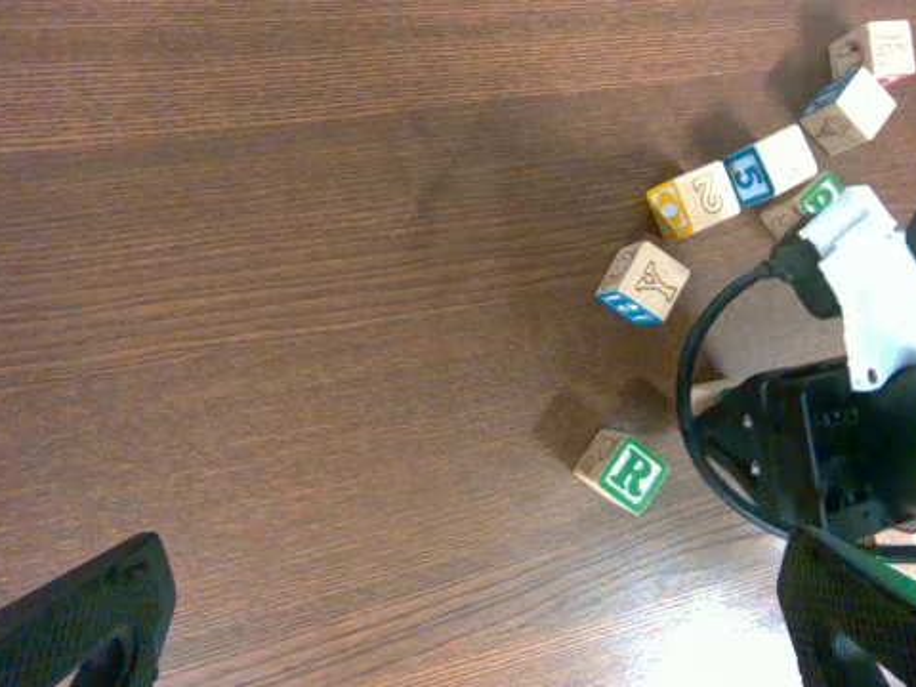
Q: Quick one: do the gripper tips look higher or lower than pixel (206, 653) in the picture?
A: higher
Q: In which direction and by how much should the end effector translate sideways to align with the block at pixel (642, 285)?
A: right by 0.081 m
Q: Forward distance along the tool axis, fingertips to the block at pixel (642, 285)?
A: 0.220 m
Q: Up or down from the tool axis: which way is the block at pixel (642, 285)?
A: down
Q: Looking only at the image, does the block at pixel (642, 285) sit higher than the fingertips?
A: yes
